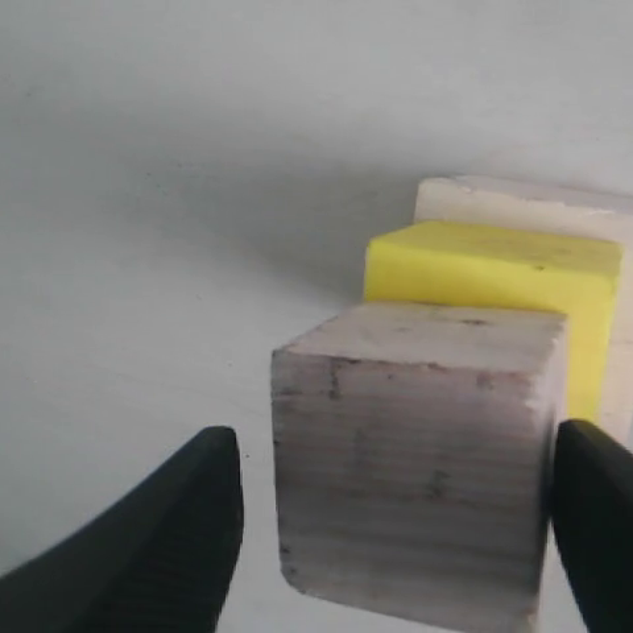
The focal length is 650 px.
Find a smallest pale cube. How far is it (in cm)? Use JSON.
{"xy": [418, 412], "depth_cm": 11.4}
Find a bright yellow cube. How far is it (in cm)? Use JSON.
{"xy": [430, 263], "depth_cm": 15.8}
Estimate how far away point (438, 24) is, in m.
0.283
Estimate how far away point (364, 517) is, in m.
0.122
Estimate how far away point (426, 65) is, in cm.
28.8
